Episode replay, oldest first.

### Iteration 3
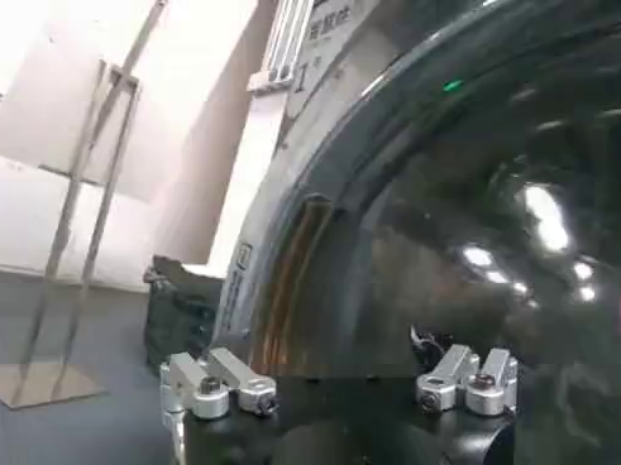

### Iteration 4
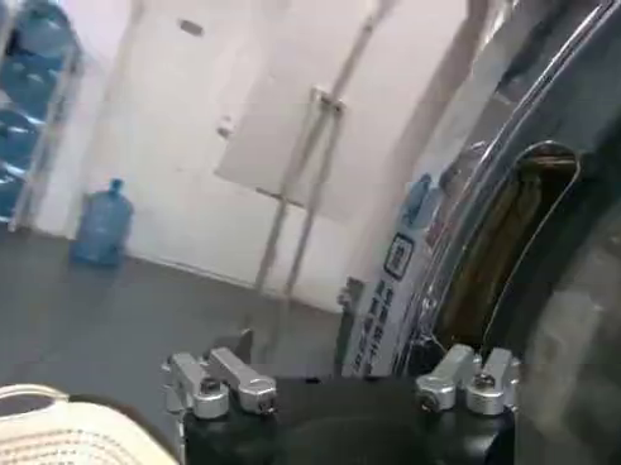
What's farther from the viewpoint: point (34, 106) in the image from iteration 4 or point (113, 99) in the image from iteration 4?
point (113, 99) in the image from iteration 4

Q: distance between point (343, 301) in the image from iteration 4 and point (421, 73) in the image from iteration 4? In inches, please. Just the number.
36.5

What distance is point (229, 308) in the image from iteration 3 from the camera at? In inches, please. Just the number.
13.7

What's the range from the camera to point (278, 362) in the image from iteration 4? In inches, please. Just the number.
70.2

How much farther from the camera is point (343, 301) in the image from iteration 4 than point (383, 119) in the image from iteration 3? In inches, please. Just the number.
56.3

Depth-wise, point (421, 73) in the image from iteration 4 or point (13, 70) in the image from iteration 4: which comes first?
point (421, 73) in the image from iteration 4

